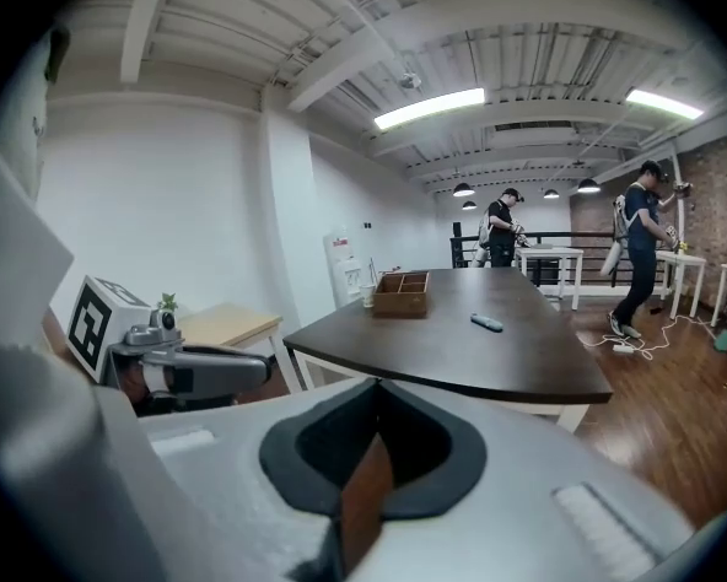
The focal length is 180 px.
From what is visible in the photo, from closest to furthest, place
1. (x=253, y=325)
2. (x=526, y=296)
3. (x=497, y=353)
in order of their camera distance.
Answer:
1. (x=497, y=353)
2. (x=526, y=296)
3. (x=253, y=325)

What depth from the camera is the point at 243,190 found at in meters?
1.485

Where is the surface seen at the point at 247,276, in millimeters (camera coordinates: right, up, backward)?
(-1091, 131, -1604)

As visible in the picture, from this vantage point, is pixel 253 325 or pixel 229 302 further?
pixel 229 302

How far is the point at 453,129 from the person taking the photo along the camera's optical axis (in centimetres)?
207.6

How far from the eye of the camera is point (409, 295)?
61.6cm

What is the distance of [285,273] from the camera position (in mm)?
1708

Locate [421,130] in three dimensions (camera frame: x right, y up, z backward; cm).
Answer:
(89.1, 257.3, -232.5)

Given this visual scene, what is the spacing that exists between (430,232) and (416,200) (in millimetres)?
1201

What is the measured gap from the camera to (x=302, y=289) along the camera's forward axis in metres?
1.831

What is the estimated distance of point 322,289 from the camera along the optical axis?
2049 millimetres

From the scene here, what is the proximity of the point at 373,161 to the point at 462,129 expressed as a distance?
1.672 metres

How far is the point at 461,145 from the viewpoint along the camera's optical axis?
3.057 m

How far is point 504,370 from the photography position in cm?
27.2

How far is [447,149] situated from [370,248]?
2967 mm

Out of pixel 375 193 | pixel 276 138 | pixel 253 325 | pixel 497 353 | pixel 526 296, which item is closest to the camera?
pixel 497 353

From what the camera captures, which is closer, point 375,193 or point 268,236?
point 268,236

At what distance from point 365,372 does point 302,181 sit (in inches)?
78.46

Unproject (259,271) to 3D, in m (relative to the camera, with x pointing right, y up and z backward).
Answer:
(-1.019, 0.185, -1.704)

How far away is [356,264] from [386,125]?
67.50 inches

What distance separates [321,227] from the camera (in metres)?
2.287

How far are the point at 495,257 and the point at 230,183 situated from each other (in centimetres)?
297.8

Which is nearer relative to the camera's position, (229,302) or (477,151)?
(229,302)
